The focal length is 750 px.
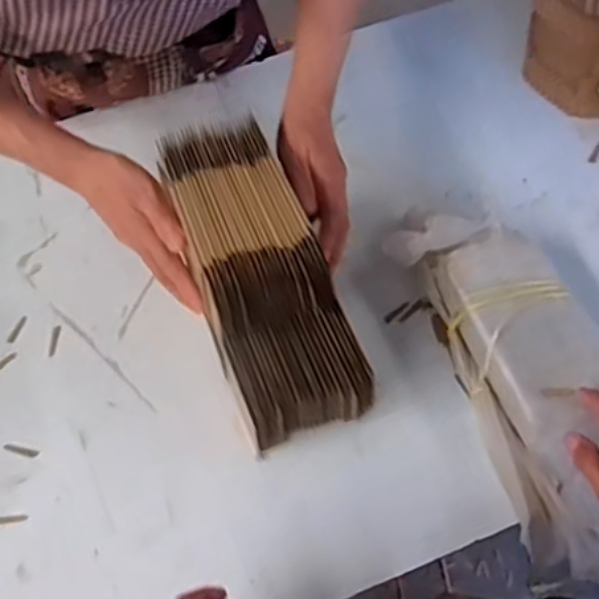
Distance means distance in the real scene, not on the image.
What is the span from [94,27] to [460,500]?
1.813 feet

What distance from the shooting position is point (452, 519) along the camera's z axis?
710 millimetres

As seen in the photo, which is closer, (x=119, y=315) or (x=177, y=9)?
(x=177, y=9)

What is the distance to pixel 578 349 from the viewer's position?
685 millimetres

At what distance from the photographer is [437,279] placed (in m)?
0.77

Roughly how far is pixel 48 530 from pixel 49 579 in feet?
0.14

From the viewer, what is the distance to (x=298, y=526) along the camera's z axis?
70.8 cm

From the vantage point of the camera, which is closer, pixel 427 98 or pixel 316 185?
pixel 316 185

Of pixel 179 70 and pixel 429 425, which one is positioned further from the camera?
pixel 179 70

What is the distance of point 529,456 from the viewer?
2.229 ft

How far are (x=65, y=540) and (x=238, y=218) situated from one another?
1.121 ft

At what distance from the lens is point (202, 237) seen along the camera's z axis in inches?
23.71

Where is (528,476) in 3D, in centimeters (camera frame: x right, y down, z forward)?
(20.8, 16.1, 67.8)

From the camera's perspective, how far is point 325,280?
0.61 m

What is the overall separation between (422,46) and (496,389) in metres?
0.41

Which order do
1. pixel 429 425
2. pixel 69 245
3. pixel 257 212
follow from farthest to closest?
pixel 69 245 → pixel 429 425 → pixel 257 212

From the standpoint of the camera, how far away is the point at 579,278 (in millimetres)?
784

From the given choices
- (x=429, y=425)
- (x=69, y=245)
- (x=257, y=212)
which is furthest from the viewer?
(x=69, y=245)

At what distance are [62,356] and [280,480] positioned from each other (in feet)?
0.85

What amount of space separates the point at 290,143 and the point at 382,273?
196mm

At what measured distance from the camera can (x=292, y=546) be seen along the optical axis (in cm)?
70.1

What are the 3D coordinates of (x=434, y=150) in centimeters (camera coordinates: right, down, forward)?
(15.3, -16.9, 83.4)

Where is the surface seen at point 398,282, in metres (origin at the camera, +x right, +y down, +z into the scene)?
(0.105, -0.018, 0.788)
